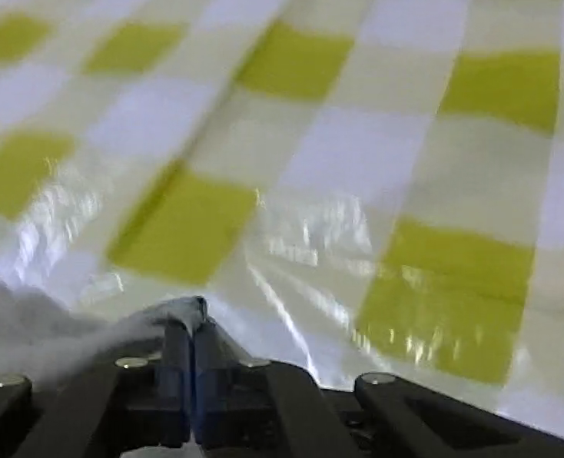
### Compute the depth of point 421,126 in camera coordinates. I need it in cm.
Close to 24.4 cm.

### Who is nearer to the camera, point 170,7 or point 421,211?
Going with point 421,211.

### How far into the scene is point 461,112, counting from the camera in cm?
It's about 24.3 cm away.

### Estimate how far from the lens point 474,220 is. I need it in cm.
20.8 cm from the camera.

